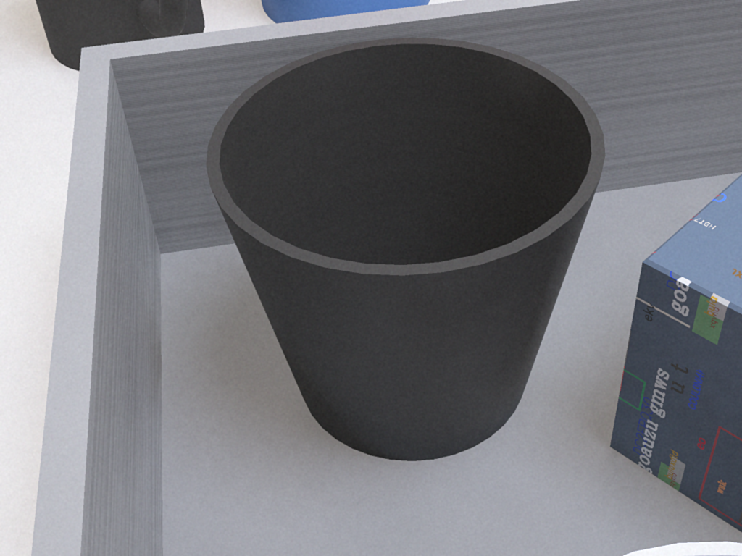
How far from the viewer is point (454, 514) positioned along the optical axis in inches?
9.99

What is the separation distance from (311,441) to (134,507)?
0.205ft

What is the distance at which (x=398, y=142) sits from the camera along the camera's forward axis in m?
0.281

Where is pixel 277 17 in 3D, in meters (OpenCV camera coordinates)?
(-0.040, -0.111, 0.437)

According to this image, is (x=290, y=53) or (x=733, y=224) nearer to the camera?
(x=733, y=224)

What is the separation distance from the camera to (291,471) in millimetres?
266

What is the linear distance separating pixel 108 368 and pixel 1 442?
0.086m

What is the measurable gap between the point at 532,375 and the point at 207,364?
3.64 inches

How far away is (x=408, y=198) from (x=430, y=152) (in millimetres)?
16

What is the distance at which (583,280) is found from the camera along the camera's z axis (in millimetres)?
311

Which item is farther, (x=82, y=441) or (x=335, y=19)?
(x=335, y=19)

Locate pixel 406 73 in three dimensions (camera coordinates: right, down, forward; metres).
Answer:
(0.009, -0.054, 0.270)

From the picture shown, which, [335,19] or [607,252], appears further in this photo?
[607,252]

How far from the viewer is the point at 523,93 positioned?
0.258 m

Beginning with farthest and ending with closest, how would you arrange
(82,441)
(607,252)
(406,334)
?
(607,252) > (406,334) > (82,441)

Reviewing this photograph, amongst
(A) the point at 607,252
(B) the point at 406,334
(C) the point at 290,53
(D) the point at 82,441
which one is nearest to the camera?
(D) the point at 82,441

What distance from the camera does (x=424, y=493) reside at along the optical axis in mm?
259

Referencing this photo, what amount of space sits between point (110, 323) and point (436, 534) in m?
0.093

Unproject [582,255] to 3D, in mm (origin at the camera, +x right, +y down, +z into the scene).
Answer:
(66, -7, 319)

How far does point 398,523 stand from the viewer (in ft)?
0.828

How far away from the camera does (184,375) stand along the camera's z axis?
0.292 metres

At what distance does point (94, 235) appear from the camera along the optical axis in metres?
0.227

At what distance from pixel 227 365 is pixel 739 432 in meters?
0.140
